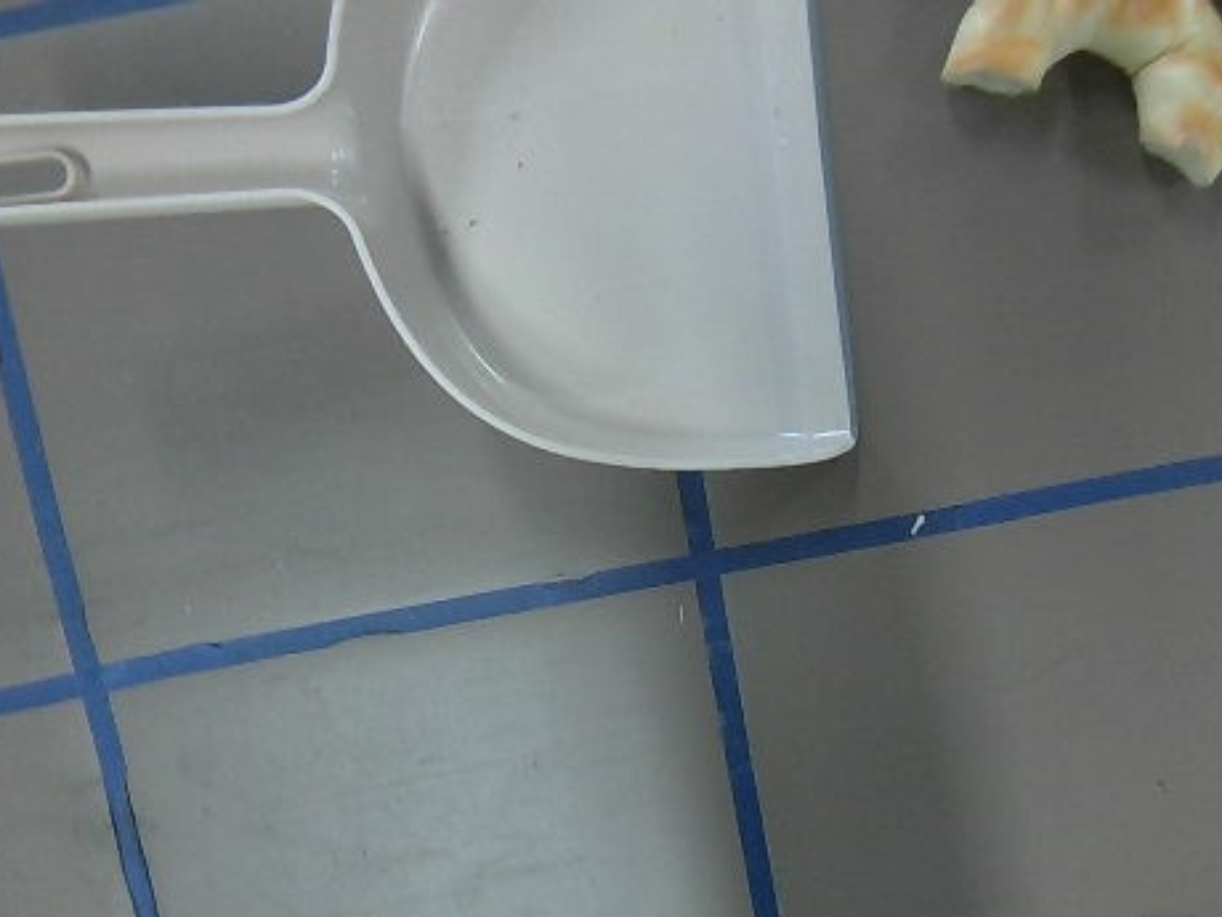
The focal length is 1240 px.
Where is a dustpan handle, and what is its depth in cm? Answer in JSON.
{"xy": [78, 166], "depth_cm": 37.6}
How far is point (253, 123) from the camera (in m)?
0.385
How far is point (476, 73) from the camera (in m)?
0.444
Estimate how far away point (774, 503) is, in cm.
47.1
